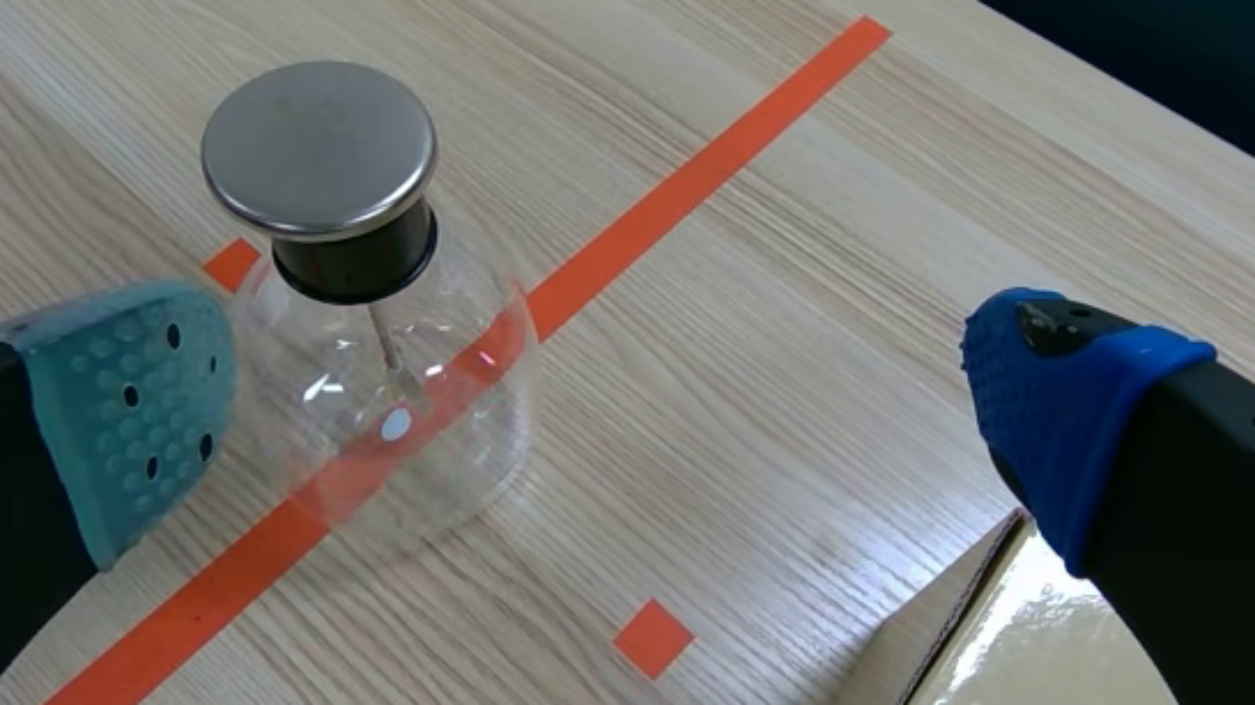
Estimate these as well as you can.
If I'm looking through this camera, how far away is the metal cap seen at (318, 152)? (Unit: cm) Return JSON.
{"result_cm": 19.5}
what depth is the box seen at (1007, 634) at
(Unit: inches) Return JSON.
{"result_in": 8.1}
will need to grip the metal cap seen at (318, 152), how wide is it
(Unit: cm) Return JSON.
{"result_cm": 4.9}
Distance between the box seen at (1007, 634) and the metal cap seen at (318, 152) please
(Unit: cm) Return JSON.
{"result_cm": 18.9}
